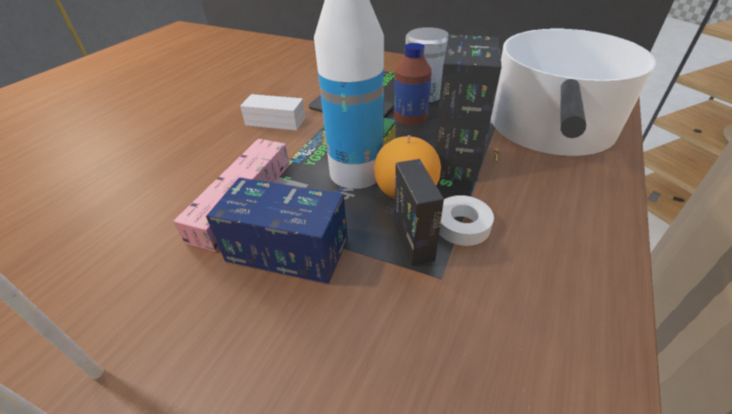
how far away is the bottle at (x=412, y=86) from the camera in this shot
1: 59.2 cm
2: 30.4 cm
1: 59.2 cm

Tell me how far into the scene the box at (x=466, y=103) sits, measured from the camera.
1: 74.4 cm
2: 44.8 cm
2: 44.8 cm

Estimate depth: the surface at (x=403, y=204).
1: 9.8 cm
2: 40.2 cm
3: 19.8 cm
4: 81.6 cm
2: 40.2 cm

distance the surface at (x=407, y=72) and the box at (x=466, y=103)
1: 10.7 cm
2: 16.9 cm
2: 16.9 cm

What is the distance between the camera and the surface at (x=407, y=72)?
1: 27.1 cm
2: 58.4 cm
2: 58.4 cm

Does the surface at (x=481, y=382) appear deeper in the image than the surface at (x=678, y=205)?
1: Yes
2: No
2: No

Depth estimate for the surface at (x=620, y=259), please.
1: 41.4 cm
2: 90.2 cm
1: 41.4 cm

